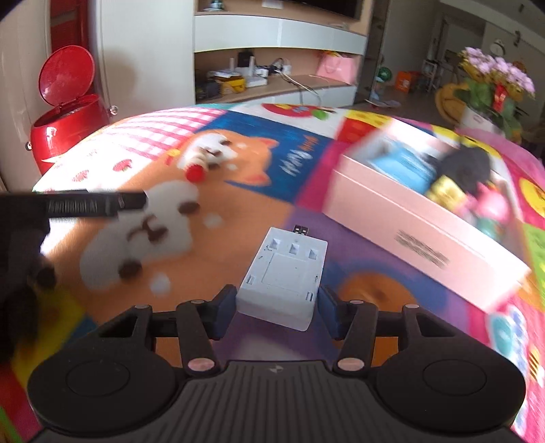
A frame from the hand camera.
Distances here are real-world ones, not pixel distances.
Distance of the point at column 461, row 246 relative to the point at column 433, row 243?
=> About 0.027 m
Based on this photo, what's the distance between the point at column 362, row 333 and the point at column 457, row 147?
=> About 0.300 m
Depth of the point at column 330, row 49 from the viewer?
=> About 1.555 m
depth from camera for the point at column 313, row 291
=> About 0.126 m
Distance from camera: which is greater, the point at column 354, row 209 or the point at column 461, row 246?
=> The point at column 354, row 209
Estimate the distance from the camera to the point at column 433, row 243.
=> About 0.186 m
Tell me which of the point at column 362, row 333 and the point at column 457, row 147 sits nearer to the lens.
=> The point at column 362, row 333
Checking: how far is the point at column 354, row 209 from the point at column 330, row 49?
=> About 1.933 m
